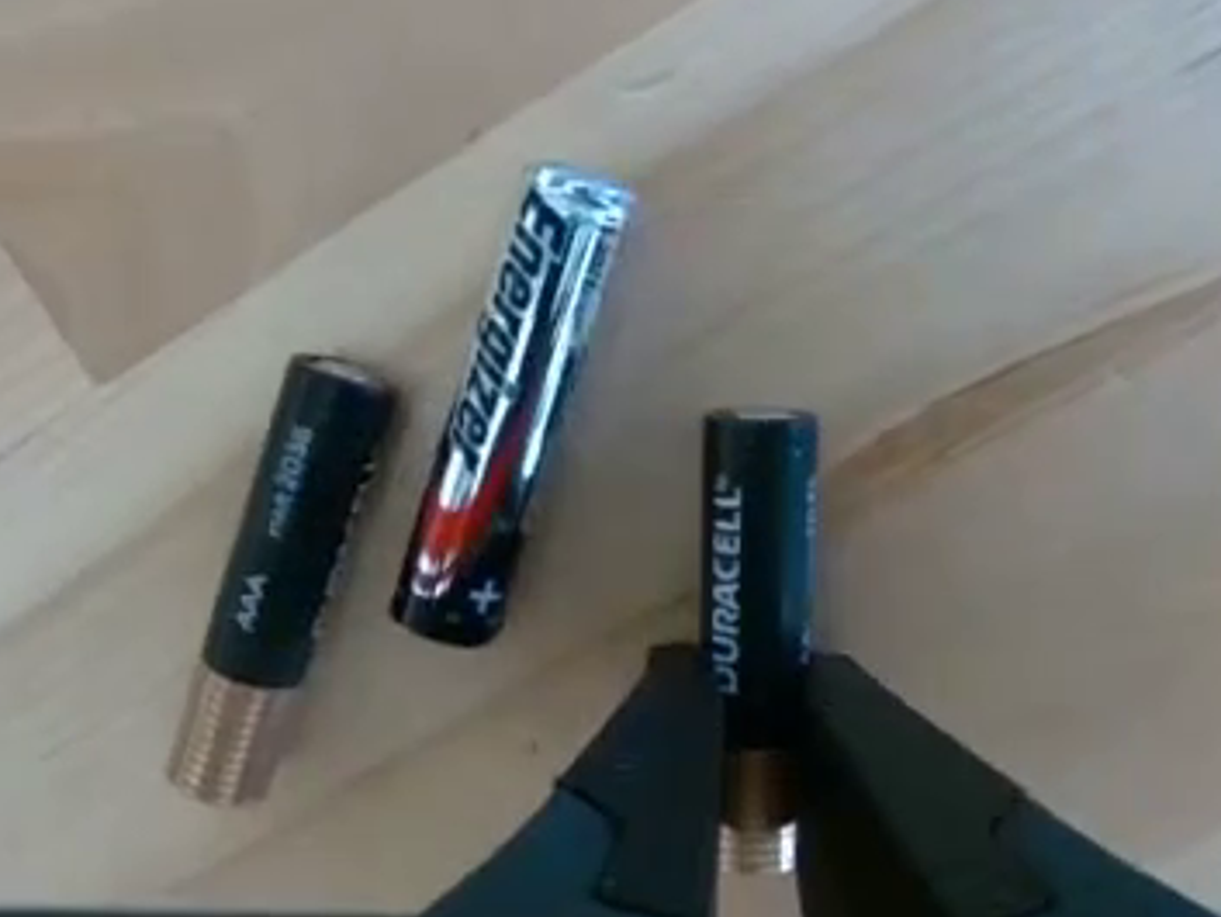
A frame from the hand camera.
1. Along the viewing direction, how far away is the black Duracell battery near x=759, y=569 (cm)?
9.7cm.
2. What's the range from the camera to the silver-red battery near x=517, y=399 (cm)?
9.5cm.
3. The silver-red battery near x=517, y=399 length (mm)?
42mm.
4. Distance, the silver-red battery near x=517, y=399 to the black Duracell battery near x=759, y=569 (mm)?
25mm.
